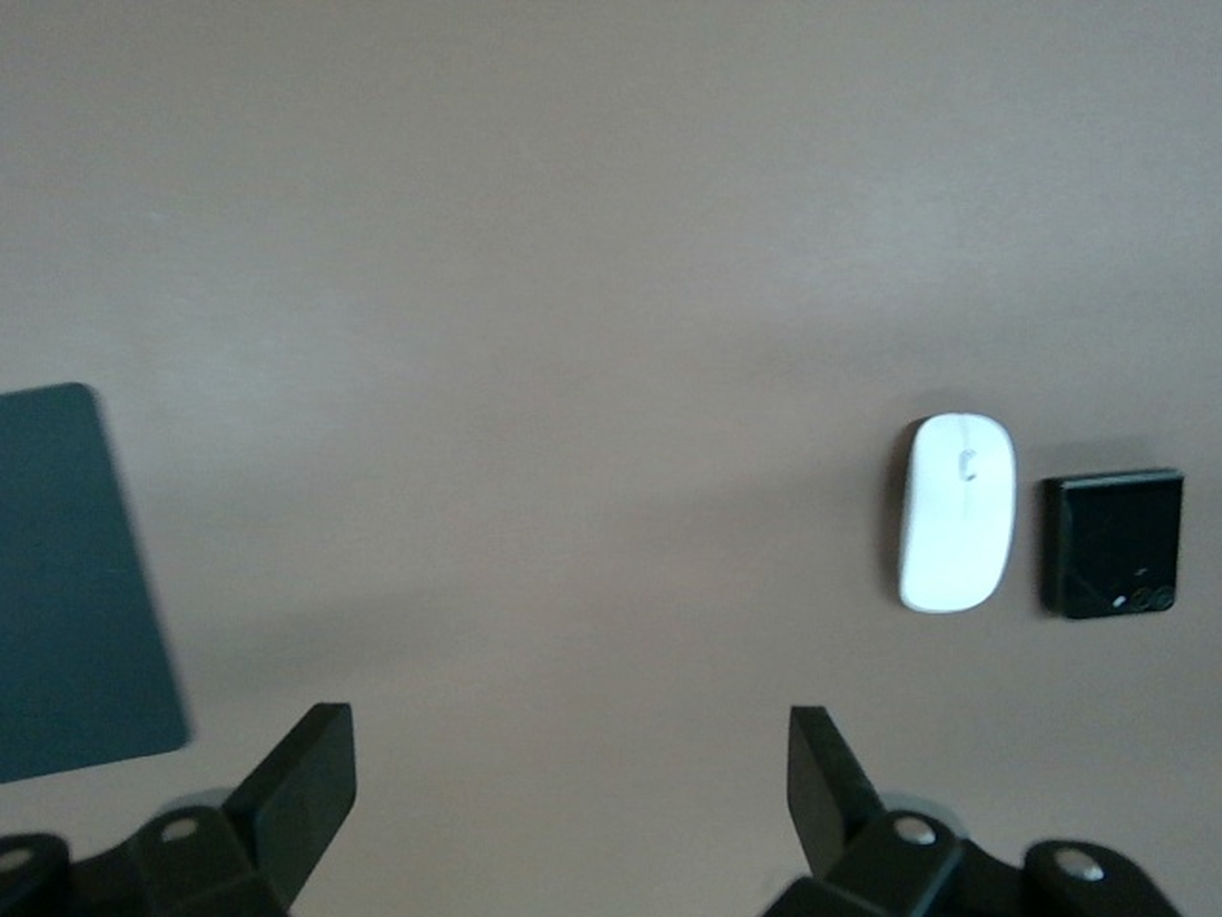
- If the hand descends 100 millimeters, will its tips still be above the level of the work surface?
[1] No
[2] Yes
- 2
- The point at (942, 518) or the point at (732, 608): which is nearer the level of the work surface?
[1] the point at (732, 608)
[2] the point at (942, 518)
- 1
